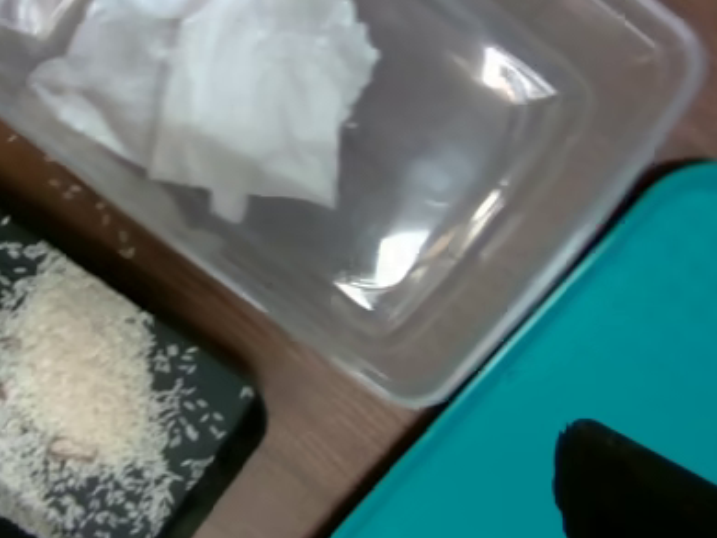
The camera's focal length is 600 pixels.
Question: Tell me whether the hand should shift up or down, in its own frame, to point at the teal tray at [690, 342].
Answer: Down.

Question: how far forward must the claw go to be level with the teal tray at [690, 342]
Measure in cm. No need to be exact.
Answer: ~20 centimeters.

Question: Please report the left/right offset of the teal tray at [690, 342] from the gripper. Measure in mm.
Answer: 235 millimeters to the right.

